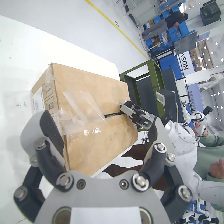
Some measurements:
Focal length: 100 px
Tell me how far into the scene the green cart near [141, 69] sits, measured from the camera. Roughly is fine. Around 121 in.
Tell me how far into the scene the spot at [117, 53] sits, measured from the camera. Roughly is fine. Around 85 in.
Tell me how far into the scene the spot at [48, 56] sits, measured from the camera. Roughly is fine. Around 14 in.
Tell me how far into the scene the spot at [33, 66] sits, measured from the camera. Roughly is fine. Around 12 in.
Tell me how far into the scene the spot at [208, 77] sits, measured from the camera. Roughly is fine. Around 173 in.
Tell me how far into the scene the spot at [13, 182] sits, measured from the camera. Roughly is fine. Around 8 in.
